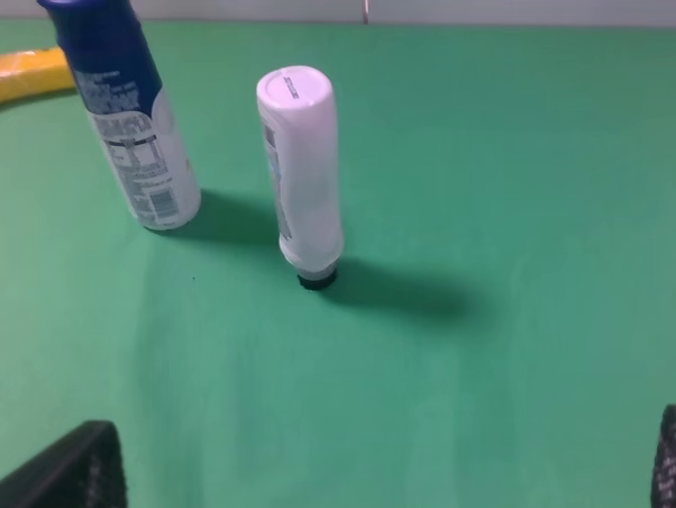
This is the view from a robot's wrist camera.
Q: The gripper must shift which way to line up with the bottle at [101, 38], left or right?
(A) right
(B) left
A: B
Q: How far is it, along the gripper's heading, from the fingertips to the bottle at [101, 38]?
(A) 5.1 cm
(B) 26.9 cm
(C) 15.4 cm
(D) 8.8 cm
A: B
